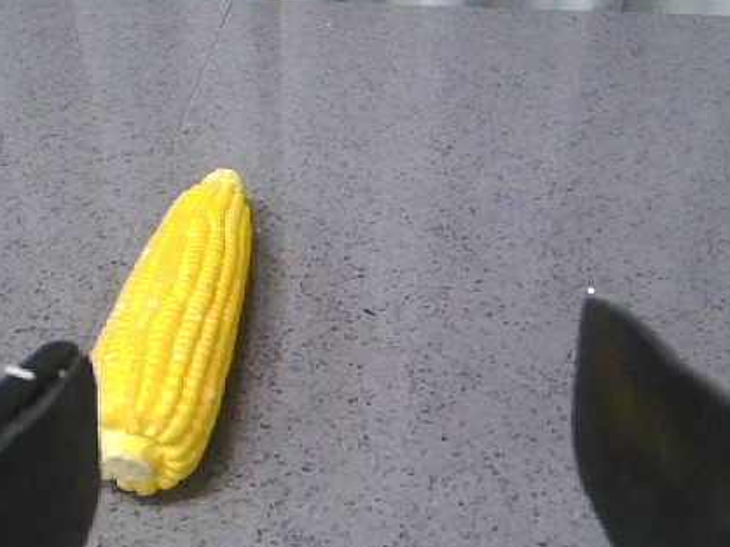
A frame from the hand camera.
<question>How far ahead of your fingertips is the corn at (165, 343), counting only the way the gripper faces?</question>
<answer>17 cm.</answer>
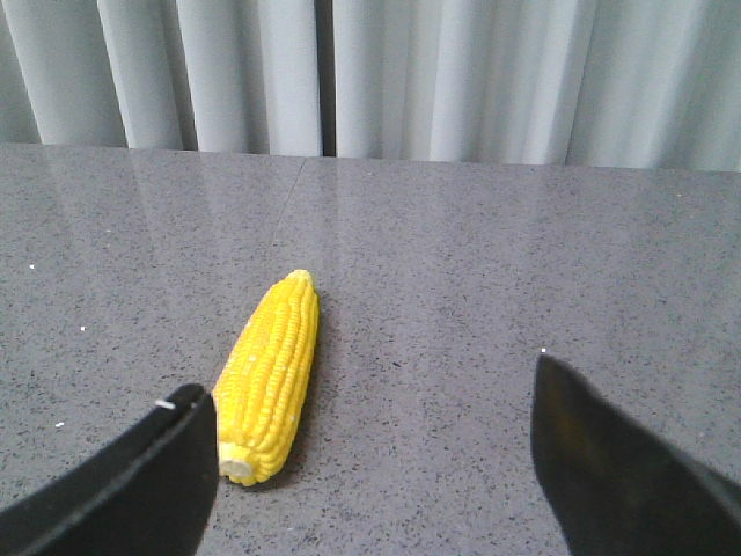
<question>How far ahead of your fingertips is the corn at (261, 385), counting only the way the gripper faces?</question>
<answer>17 cm.</answer>
